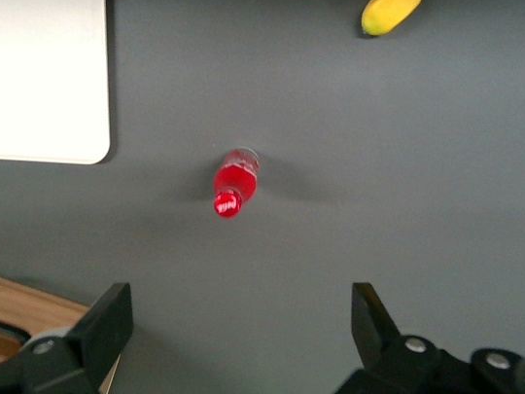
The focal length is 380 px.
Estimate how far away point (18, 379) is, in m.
0.088
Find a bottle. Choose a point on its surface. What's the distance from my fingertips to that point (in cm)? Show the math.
Where the fingertips would meet: at (237, 289), depth ≈ 15.5 cm
Bottle: at (235, 175), depth ≈ 42.9 cm
Forward = object depth - fingertip depth = 42.9 - 15.5 = 27.4 cm
Right of the fingertips ≈ -1.9 cm
Down from the fingertips ≈ -3.7 cm
Total distance = sqrt(forward^2 + right^2 + down^2) = sqrt(27.4^2 + (-1.9)^2 + (-3.7)^2) = 27.7 cm
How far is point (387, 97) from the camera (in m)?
0.539
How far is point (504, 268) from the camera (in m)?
0.601
